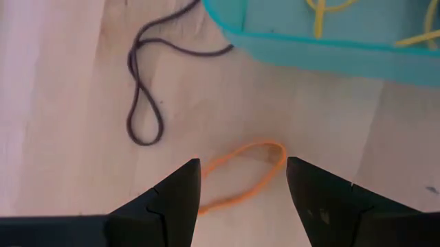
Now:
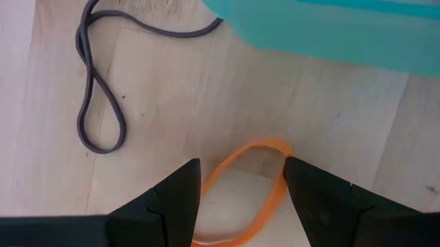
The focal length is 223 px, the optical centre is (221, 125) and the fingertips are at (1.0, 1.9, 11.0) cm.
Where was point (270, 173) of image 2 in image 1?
[272, 160]
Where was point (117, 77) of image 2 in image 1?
[157, 87]
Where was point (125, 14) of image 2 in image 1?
[164, 40]
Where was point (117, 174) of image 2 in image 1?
[155, 161]
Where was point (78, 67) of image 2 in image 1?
[128, 80]
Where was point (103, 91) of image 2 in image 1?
[146, 98]
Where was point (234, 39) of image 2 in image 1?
[246, 57]
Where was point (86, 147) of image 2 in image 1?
[132, 140]
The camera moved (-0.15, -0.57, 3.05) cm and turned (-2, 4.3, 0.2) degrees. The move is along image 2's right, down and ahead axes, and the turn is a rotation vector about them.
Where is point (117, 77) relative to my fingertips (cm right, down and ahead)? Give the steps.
Same point in image 1: (157, 87)
Lens distortion: small
Corrected for the turn = (157, 87) rotated by (2, -4.3, -0.2) degrees = (138, 78)
Disparity in x = 138 - 117 = 21 px
Pixels from centre = 138 - 221 = -83 px
Depth = (focal length * move right - pixels from centre * move ahead) / disparity = (223 * (-0.15) - (-83) * 3.05) / 21 = (-33.45 - (-253.15)) / 21 = 219.7 / 21 = 10.5 cm
Right of the camera = (x - centre x) * depth / focal length = (117 - 221) * 10.5 / 223 = -4.9 cm
Down from the camera = (y - centre y) * depth / focal length = (77 - 125) * 10.5 / 223 = -2.3 cm
From the fingertips = (right, down, depth) - fingertips = (-4.9, -2.3, 10.5) - (1.0, 1.9, 11.0) = (-5.9, -4.2, -0.5) cm
Is that point where the fingertips would close? no
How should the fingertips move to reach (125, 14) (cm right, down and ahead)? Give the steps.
Same point in image 1: (164, 40)
Lens distortion: small
Corrected for the turn = (164, 40) rotated by (2, -4.3, -0.2) degrees = (144, 29)
Disparity in x = 144 - 125 = 19 px
Pixels from centre = 144 - 221 = -77 px
Depth = (focal length * move right - pixels from centre * move ahead) / disparity = (223 * (-0.15) - (-77) * 3.05) / 19 = (-33.45 - (-234.85)) / 19 = 201.4 / 19 = 10.6 cm
Right of the camera = (x - centre x) * depth / focal length = (125 - 221) * 10.6 / 223 = -4.6 cm
Down from the camera = (y - centre y) * depth / focal length = (14 - 125) * 10.6 / 223 = -5.3 cm
From the fingertips = (right, down, depth) - fingertips = (-4.6, -5.3, 10.6) - (1.0, 1.9, 11.0) = (-5.6, -7.2, -0.4) cm
Is that point where the fingertips would close? no
